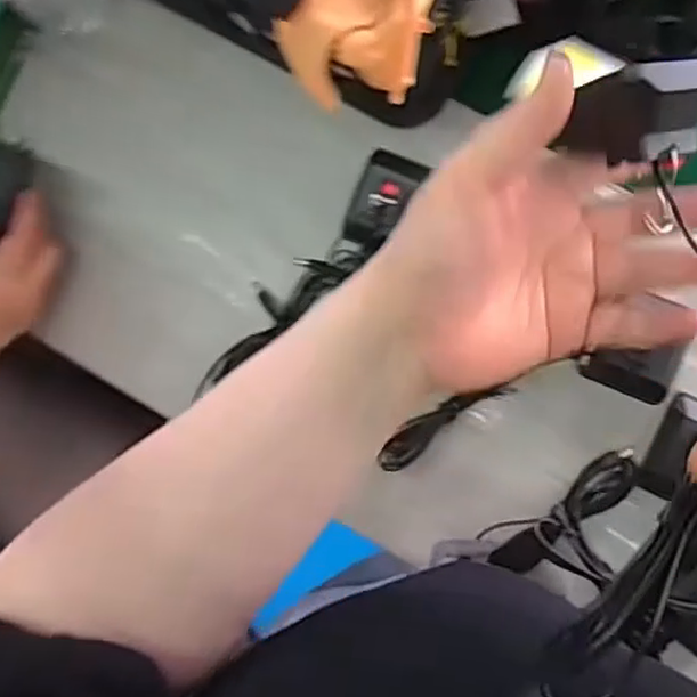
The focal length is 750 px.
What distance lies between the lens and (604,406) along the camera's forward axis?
1.821 ft

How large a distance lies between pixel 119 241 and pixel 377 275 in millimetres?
416

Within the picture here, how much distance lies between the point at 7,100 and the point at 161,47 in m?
0.16

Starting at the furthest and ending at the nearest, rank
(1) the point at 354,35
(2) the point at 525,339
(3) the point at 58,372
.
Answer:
(3) the point at 58,372
(1) the point at 354,35
(2) the point at 525,339

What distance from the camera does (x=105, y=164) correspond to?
2.081 feet

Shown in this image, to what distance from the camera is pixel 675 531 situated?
9.16 inches

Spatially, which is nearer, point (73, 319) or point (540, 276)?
point (540, 276)

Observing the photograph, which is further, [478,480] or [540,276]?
[478,480]

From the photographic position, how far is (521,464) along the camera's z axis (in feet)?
1.88

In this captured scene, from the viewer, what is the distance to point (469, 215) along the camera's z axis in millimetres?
248

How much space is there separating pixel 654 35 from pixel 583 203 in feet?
1.25

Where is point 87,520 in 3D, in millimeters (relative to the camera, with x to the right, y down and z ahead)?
(-95, 64, 304)

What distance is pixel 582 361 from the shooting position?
0.56m

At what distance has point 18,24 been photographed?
0.68 metres

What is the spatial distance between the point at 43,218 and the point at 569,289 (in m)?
0.49

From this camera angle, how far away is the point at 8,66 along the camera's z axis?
0.69 m

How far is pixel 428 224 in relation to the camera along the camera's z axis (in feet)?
0.84

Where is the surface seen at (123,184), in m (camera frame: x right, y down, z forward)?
(-0.175, -0.135, 0.636)

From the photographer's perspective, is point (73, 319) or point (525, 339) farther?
point (73, 319)

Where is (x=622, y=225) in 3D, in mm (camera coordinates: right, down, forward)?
(111, -50, 284)

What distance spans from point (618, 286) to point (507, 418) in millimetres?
301

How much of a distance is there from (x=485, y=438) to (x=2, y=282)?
38.5 cm

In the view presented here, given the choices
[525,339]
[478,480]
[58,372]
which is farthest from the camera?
[58,372]
